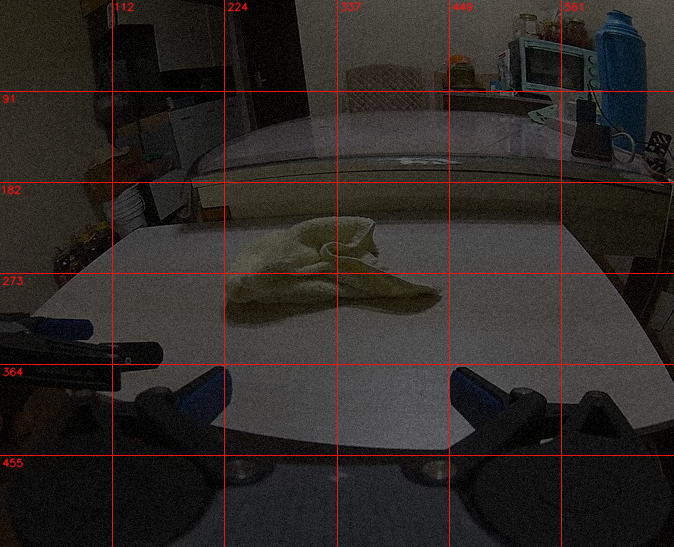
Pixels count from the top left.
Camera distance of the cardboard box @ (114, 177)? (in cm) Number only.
187.8
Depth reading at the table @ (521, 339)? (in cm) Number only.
25.3
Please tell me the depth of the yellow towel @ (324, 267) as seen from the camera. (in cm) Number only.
32.0
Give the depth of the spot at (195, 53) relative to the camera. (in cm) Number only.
239.9
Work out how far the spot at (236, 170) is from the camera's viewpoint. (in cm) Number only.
51.7
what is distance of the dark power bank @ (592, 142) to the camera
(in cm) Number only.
44.0
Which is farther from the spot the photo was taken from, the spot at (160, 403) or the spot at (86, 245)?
spot at (86, 245)
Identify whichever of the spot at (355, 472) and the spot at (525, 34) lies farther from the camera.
spot at (525, 34)
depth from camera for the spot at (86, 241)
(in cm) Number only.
174.9
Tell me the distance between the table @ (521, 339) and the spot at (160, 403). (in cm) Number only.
26.9
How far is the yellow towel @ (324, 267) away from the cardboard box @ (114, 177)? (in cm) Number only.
225.5
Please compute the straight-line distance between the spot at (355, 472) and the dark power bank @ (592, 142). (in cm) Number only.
64.8
